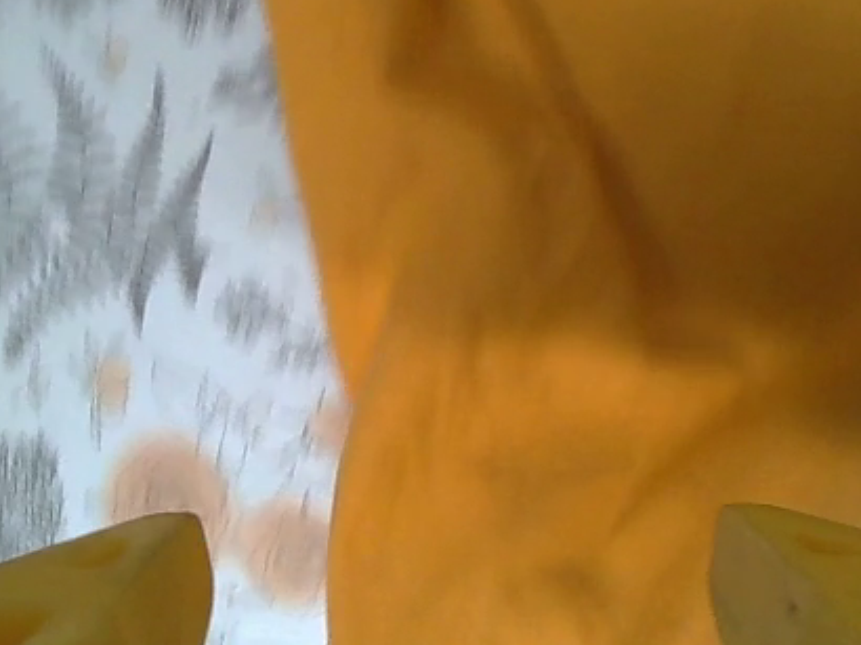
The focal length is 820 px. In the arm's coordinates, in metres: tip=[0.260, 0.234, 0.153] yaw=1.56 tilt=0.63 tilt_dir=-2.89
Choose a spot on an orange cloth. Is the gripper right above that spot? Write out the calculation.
Orange cloth: at (694, 47)
Going straight down, the gripper lands at: (546, 450)
Error right in the image: about 0.044 m
Error up in the image: about 0.104 m
Image right, in the arm's axes = (cos(yaw), sin(yaw)) = (cos(1.56), sin(1.56)) = (0.011, 1.000)
Image up, in the arm's axes = (-sin(yaw), cos(yaw)) = (-1.000, 0.011)
Move = error right * image right + error up * image up = 0.044 * (0.011, 1.000) + 0.104 * (-1.000, 0.011) = (-0.104, 0.045) m
Target = tip + move = (0.260, 0.234) + (-0.104, 0.045) = (0.156, 0.279) m
Distance to move = sqrt((-0.104)^2 + 0.045^2) = 0.113 m
Lined up (within 0.02 m)? 0.113 >= 0.02, so no
